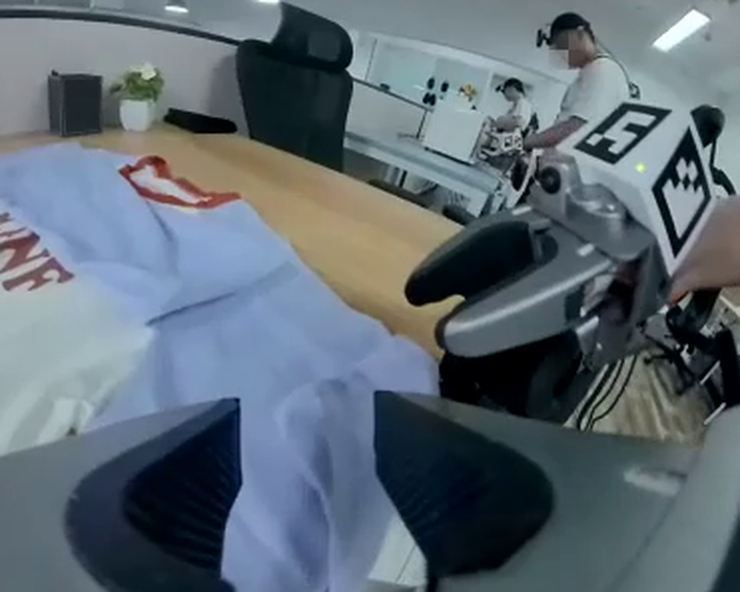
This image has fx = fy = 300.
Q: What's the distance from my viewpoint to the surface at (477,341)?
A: 134 mm
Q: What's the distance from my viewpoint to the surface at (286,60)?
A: 725 mm
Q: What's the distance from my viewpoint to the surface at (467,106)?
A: 1416 mm
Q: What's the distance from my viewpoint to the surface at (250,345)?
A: 171 mm
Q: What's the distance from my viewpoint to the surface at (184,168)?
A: 375 mm
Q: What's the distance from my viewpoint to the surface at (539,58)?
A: 3591 mm
